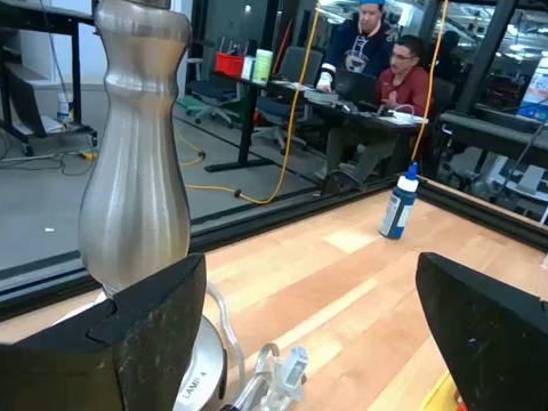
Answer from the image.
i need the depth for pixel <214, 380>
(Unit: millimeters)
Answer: I'd estimate 229 mm.
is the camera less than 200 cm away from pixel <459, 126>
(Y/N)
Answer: Y
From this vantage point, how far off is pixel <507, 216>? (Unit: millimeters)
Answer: Roughly 732 mm.
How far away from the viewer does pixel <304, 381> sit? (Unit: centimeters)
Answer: The camera is 29.0 cm from pixel <304, 381>.
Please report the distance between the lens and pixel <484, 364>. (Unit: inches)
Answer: 2.9 in from the camera.
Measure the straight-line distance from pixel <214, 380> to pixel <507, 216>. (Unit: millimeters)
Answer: Approximately 720 mm.
